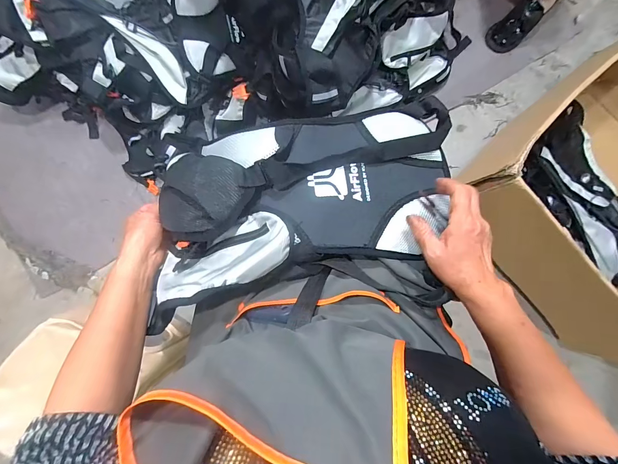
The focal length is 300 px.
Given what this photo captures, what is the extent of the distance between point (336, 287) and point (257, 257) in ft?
0.335

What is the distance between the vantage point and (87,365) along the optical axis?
12.87 inches

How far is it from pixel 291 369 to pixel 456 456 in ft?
0.364

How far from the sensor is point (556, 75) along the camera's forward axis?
0.951 meters

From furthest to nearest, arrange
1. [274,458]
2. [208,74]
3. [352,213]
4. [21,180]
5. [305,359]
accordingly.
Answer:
[21,180] > [208,74] > [352,213] > [305,359] > [274,458]

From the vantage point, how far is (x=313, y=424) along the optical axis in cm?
17.9

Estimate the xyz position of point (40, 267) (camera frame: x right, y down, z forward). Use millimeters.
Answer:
(-762, 101, 853)

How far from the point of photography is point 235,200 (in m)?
0.352

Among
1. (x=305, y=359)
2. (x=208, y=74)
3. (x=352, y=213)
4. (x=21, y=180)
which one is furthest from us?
(x=21, y=180)

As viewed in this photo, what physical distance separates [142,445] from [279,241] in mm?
205

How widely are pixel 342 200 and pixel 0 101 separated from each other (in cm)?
113.7

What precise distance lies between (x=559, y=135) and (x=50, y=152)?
1.492 m

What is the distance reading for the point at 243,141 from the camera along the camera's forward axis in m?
0.427

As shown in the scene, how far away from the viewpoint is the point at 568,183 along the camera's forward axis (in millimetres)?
809

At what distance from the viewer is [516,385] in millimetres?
303

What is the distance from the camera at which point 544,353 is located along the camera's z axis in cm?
30.2

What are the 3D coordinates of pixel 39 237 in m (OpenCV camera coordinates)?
(-0.762, 0.014, 0.852)

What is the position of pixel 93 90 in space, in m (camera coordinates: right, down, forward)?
(-0.553, -0.363, 0.767)

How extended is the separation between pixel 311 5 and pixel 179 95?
42.0cm

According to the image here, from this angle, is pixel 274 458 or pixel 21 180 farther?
pixel 21 180

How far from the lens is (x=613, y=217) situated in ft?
2.754

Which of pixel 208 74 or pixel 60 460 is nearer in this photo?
pixel 60 460
